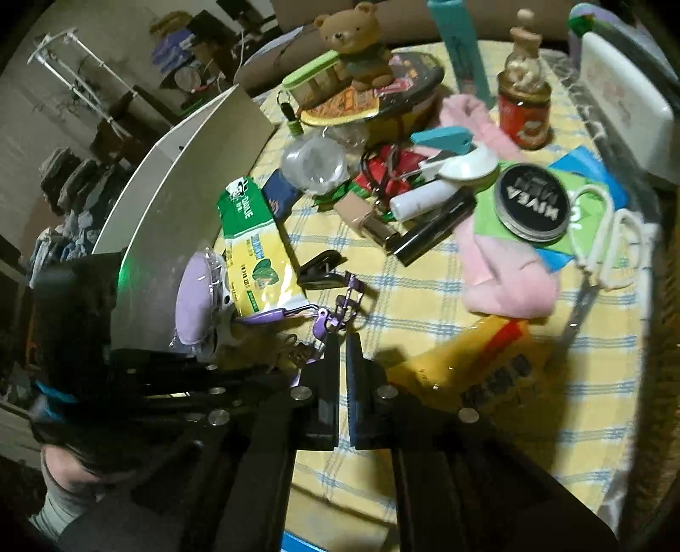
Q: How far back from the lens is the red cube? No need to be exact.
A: No red cube in this image.
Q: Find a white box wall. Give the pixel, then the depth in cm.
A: column 191, row 178, 25 cm
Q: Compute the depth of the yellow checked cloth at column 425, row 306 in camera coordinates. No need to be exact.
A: 16 cm.
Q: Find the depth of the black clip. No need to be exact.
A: 20 cm.
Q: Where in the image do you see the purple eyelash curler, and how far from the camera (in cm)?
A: column 339, row 311, 18 cm
